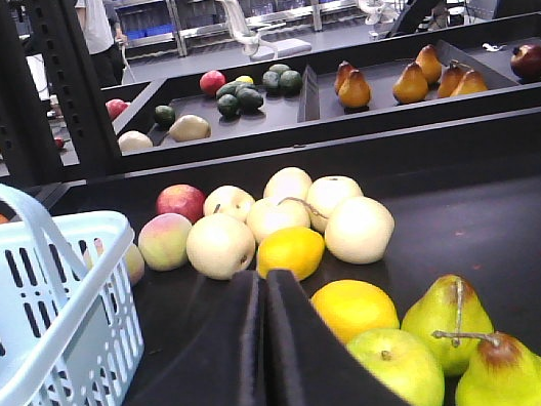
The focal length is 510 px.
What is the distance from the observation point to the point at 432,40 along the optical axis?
152.0cm

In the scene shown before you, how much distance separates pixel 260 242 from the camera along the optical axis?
65.2cm

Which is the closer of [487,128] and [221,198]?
[221,198]

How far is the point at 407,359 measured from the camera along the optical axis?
0.388 m

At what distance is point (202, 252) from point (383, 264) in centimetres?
22.0

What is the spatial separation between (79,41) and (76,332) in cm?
60.7

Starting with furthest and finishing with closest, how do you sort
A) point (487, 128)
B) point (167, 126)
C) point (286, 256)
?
point (167, 126) > point (487, 128) > point (286, 256)

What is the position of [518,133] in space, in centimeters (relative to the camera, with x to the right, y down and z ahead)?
(38.8, -10.9, 80.5)

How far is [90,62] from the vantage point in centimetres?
86.7

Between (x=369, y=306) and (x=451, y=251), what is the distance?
198mm

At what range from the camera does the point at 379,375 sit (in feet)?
1.250

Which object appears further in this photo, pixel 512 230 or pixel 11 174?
pixel 11 174

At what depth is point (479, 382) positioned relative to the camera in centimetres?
36.7

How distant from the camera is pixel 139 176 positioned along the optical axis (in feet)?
2.806

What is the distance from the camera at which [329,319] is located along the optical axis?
18.93 inches

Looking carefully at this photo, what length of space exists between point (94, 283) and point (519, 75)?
107.6cm

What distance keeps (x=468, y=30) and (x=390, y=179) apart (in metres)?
0.924

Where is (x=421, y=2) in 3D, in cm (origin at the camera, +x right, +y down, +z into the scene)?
(71.1, -94.6, 238.4)

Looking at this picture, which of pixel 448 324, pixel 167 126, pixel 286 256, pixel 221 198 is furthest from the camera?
pixel 167 126

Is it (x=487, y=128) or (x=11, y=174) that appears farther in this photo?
(x=11, y=174)

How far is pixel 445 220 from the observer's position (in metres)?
0.685

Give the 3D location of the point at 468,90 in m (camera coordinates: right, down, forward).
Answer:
(0.383, -0.218, 0.989)

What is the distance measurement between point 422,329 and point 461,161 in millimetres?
469
